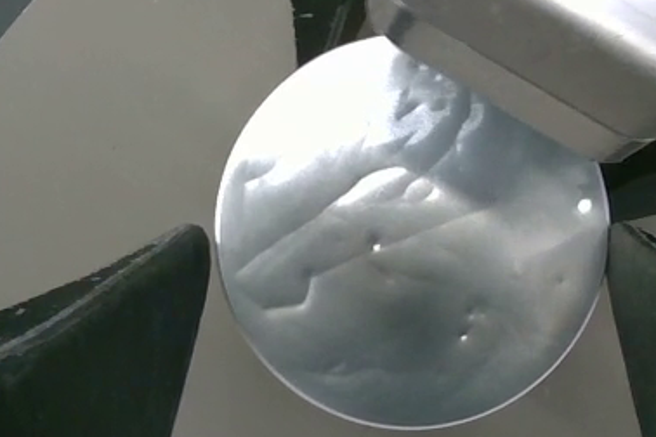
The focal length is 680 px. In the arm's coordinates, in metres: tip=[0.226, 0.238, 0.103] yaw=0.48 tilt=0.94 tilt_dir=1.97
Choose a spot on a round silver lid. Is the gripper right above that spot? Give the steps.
Round silver lid: at (412, 241)
Where the gripper would land: (404, 248)
Gap right in the image ≈ 0.000 m
Gap up in the image ≈ 0.003 m
Image right, in the arm's axes = (cos(yaw), sin(yaw)) = (cos(0.48), sin(0.48)) = (0.887, 0.462)
Image up, in the arm's axes = (-sin(yaw), cos(yaw)) = (-0.462, 0.887)
Move = gap right · image right + gap up · image up = 0.000 · (0.887, 0.462) + 0.003 · (-0.462, 0.887) = (-0.001, 0.003) m
Goal = tip + move = (0.226, 0.238) + (-0.001, 0.003) = (0.225, 0.241) m
Distance to move = √((-0.001)² + 0.003²) = 0.003 m
Lined up (within 0.02 m)? 0.003 < 0.02, so yes
